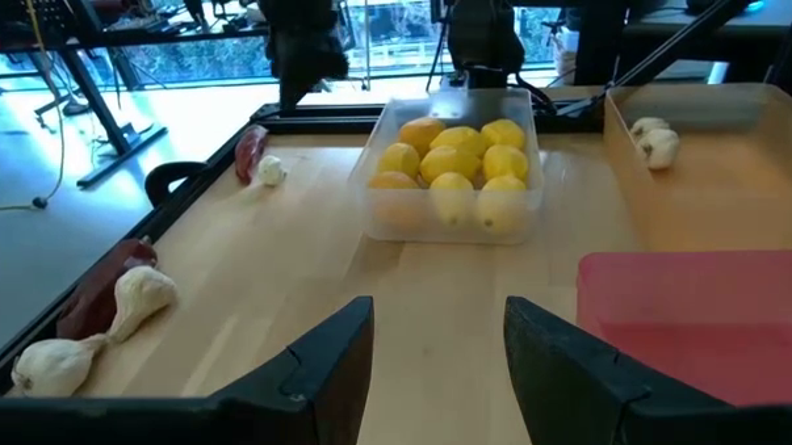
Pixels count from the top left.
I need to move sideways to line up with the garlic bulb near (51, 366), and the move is 271 mm left.
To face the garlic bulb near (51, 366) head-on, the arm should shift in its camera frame down.
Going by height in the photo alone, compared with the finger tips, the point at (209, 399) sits lower.
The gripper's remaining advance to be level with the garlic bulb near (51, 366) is 162 mm.
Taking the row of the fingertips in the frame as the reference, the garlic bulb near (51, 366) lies below it.
